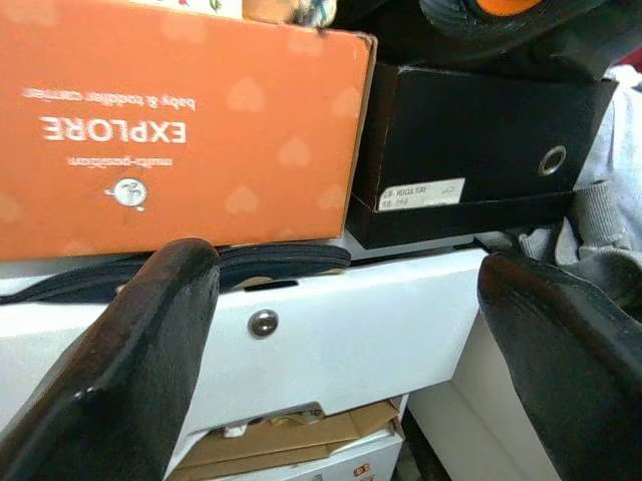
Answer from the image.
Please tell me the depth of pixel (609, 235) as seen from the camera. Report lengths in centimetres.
33.2
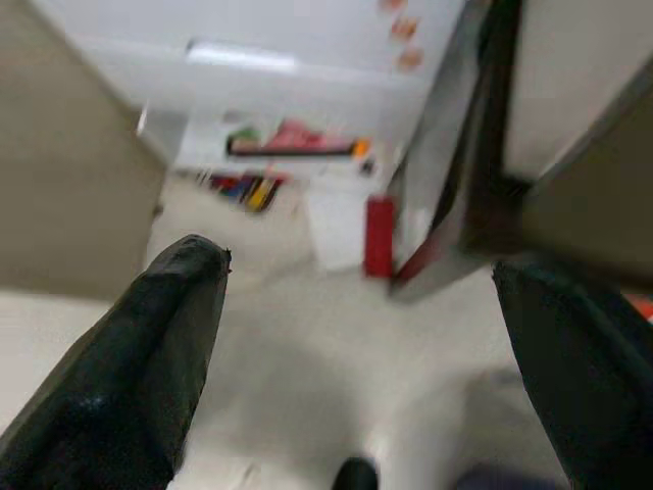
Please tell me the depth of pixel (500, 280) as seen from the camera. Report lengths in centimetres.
10.2
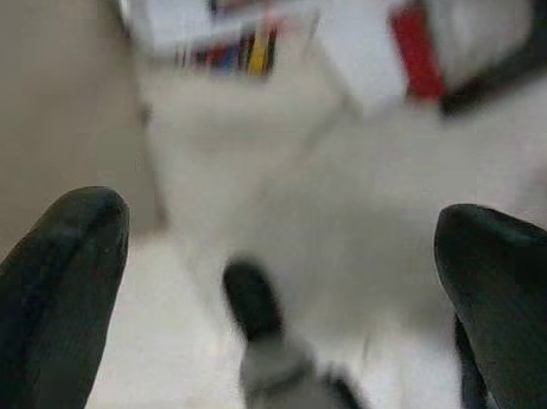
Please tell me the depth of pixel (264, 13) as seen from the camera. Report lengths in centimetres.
61.5
